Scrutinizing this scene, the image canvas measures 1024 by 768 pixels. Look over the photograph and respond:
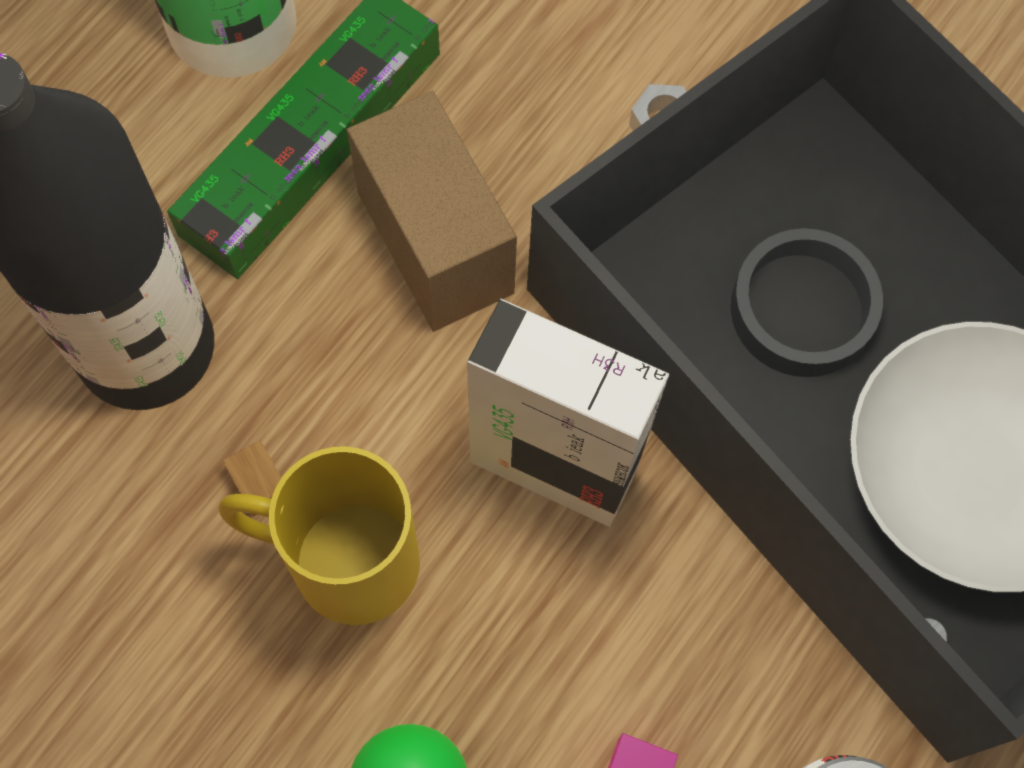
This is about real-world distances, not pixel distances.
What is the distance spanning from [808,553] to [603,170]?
9.63 inches

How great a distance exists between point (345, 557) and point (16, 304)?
0.883 feet

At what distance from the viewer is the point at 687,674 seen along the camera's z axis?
0.876 meters

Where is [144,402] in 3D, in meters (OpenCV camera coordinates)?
(-0.224, 0.011, 0.912)

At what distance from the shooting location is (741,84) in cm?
90.4

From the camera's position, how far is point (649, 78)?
1010mm

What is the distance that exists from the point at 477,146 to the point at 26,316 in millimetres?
309

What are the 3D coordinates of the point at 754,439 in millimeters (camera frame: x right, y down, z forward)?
(129, 30, 799)

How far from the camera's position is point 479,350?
2.468 feet

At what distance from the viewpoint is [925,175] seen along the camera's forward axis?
98.1cm

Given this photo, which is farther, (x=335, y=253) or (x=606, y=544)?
(x=335, y=253)

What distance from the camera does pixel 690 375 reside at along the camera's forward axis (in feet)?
2.659

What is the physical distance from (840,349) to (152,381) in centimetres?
41.5

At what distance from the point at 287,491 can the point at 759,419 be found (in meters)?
0.301

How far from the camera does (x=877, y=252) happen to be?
96.6 centimetres

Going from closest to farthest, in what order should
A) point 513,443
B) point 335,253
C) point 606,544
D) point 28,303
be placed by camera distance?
point 28,303 < point 513,443 < point 606,544 < point 335,253

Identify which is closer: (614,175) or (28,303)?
(28,303)

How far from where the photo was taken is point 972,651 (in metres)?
0.880

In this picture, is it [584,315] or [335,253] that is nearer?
[584,315]

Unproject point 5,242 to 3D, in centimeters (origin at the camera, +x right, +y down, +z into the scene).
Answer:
(-23.8, -6.6, 70.4)

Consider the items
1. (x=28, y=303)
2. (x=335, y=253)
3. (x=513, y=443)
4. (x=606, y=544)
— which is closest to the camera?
(x=28, y=303)

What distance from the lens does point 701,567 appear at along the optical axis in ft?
2.944

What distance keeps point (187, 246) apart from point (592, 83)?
0.951 ft
